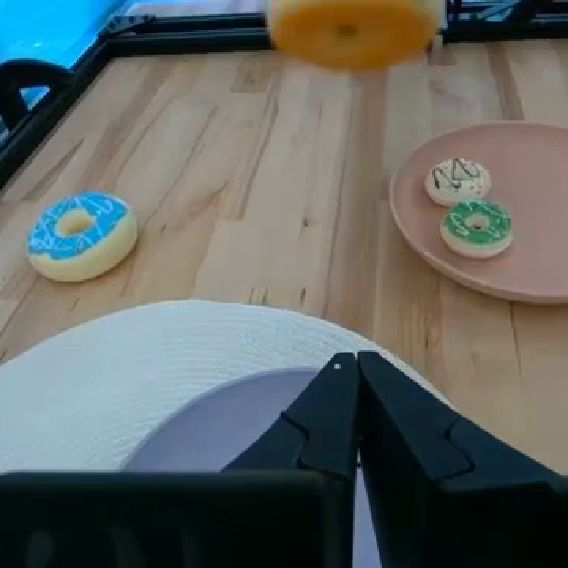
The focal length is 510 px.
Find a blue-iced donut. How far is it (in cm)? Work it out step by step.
Pixel: (82, 237)
Edges: (29, 254), (134, 219)
Apparent span = √((134 - 29)² + (254 - 219)²) = 111 px
True span ≈ 7.9 cm
Depth = focal length · true span / apparent span = 510 · 7.9 / 111 = 36.3 cm
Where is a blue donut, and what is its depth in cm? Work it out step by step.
Pixel: (108, 210)
Edges: (30, 254), (115, 197)
Apparent span = √((115 - 30)² + (254 - 197)²) = 102 px
True span ≈ 7.6 cm
Depth = focal length · true span / apparent span = 510 · 7.6 / 102 = 38.0 cm
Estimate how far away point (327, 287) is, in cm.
35.9
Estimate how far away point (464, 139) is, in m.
0.426
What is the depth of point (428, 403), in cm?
7.9
